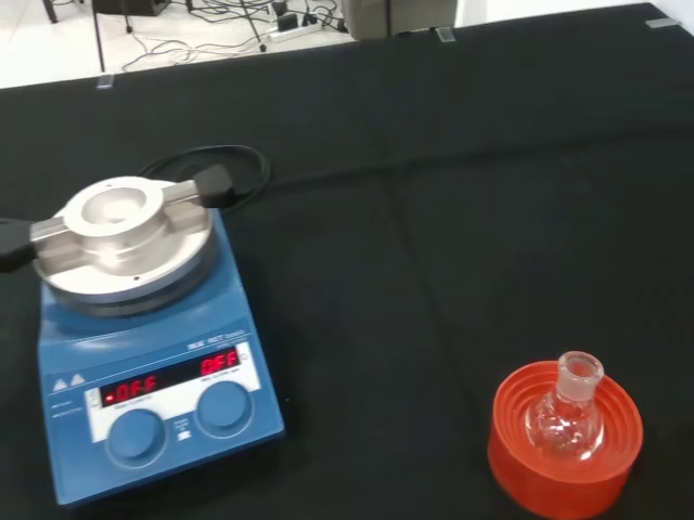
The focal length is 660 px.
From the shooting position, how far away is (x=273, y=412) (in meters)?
0.48

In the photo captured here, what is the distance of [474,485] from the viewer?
0.46m

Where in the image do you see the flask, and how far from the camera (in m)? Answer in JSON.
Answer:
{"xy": [566, 414], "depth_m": 0.430}

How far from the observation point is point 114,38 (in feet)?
9.37

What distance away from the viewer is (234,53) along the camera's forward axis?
270.3 centimetres

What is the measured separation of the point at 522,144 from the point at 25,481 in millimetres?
598

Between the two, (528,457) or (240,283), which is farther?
(240,283)

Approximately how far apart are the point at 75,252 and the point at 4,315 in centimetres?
14.4

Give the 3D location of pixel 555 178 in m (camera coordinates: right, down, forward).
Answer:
(0.222, -0.090, 0.718)

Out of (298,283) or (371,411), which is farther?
(298,283)

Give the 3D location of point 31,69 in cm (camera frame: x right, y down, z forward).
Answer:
(-127.2, -76.7, 267.5)

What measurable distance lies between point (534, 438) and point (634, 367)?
139mm

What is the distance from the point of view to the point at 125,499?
1.542ft

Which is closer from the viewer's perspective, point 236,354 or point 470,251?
point 236,354

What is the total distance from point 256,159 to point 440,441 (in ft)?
1.39

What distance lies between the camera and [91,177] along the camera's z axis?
772 mm

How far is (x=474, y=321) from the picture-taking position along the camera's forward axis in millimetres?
575

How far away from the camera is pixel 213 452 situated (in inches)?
18.30
